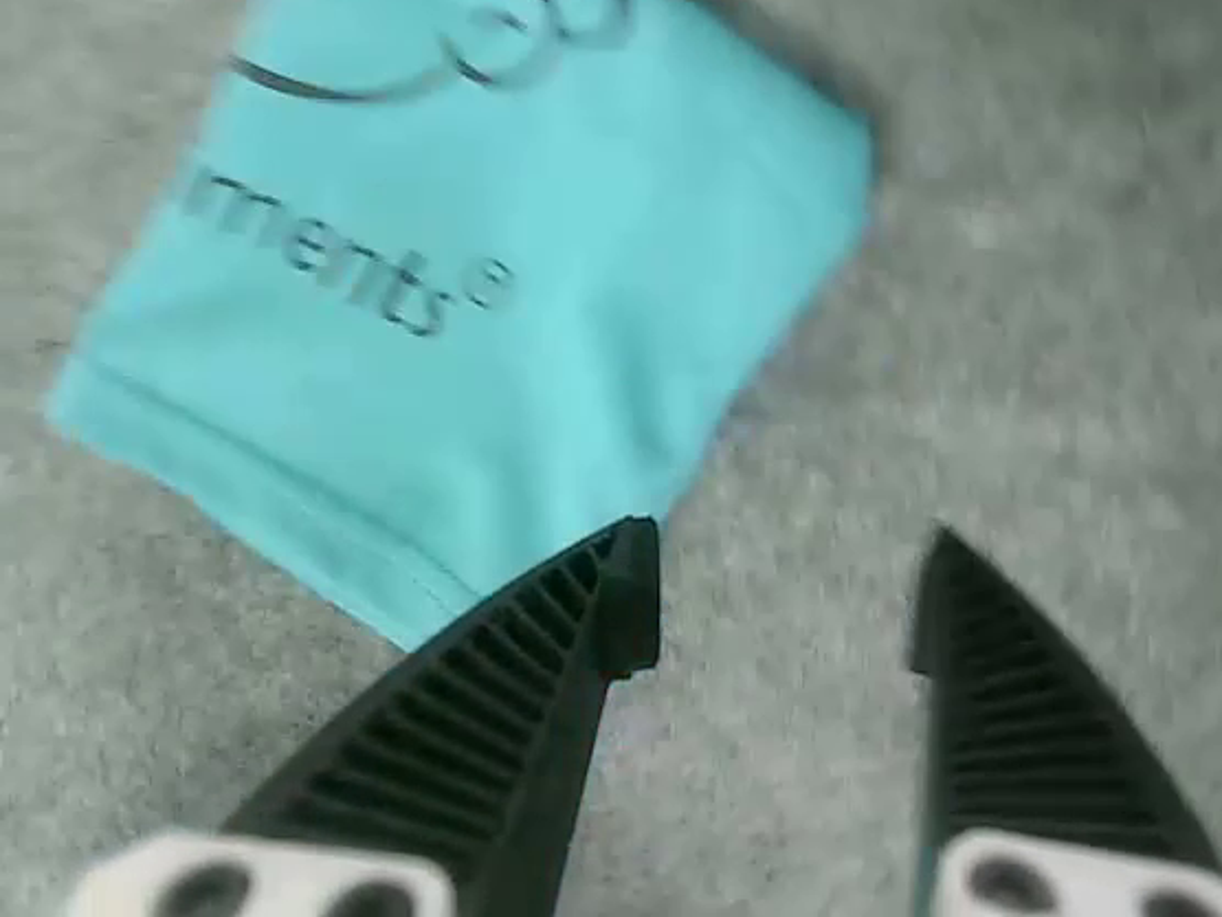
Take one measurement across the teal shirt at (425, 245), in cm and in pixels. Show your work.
Real size ≈ 14.5 cm
Opposite edges: (212, 108), (713, 430)
Size in the image = √((713 - 212)² + (430 - 108)²) = 596 px
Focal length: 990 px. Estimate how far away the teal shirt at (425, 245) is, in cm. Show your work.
Distance from the camera = focal length · real size / size in the image = 990 · 14.5 / 596 = 24.1 cm
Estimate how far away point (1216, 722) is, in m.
0.238
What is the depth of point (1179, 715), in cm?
24.0
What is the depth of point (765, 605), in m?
0.254
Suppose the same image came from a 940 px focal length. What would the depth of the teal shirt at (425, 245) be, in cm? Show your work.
Distance from the camera = focal length · real size / size in the image = 940 · 14.5 / 596 = 22.9 cm
